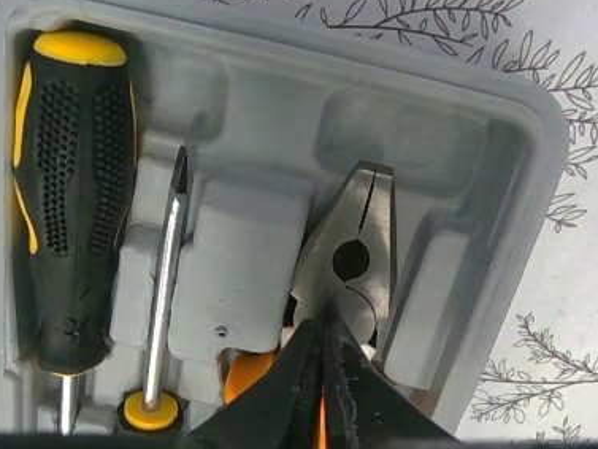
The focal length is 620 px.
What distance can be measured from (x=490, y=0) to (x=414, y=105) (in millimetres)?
27

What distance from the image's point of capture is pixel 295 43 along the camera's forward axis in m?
0.124

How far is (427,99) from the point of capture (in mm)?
125

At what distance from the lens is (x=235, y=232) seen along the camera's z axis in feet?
0.474

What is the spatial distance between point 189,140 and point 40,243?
41 mm

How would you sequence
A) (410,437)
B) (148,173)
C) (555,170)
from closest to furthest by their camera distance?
(410,437), (555,170), (148,173)

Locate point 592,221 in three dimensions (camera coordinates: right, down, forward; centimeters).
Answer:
(7.4, -0.1, 15.3)

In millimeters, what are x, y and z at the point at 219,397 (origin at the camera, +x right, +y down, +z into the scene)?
(-22, 48, 172)

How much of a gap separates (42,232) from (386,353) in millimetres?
87

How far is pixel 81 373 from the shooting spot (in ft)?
0.528

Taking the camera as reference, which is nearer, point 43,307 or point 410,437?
point 410,437

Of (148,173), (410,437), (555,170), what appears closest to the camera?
(410,437)

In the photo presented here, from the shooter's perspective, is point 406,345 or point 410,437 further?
point 406,345

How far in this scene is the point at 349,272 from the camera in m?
0.144

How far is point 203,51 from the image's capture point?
0.463ft

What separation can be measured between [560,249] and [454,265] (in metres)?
0.034

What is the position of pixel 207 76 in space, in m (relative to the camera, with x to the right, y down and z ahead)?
(-0.021, -0.034, 0.146)

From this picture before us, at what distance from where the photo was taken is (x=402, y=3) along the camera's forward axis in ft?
0.452

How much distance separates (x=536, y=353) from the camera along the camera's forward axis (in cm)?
17.0

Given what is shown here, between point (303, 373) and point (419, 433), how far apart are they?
0.095 feet

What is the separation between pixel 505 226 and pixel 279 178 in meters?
0.053

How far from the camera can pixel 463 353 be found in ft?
0.465
